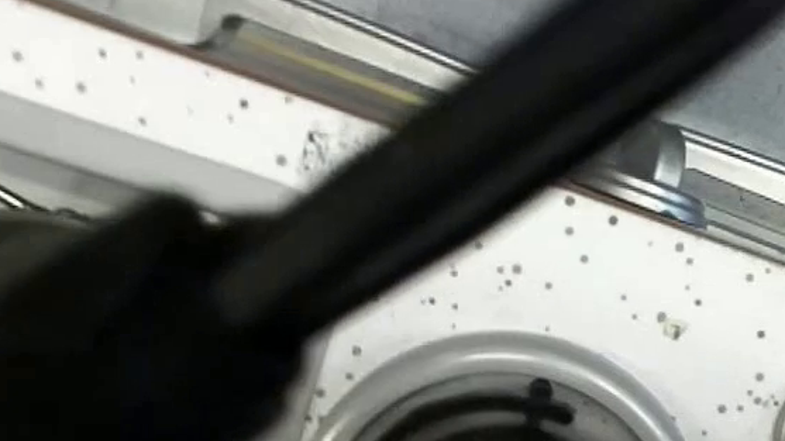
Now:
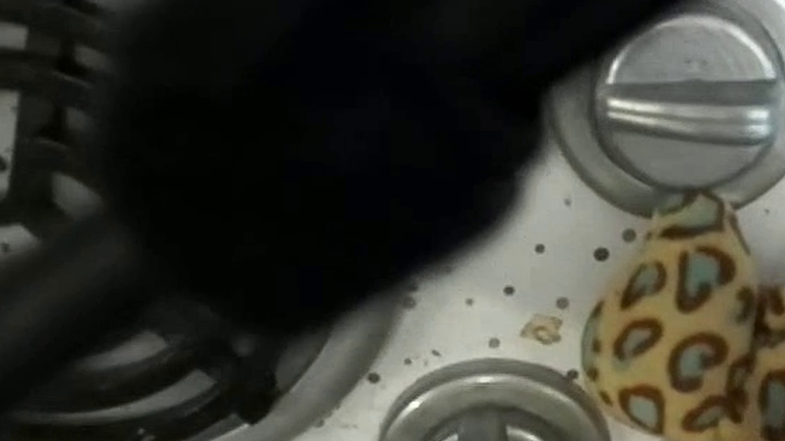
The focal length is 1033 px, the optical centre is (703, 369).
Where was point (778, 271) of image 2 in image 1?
out of view
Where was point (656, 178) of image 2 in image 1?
out of view
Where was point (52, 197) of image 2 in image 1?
out of view
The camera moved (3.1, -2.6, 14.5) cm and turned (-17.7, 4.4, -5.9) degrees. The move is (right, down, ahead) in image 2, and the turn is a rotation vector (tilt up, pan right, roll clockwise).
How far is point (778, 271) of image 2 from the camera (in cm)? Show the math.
In image 1: out of view, so can't triangulate
Depth: about 22.6 cm
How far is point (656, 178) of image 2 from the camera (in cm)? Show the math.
In image 1: out of view, so can't triangulate
Depth: about 20.8 cm
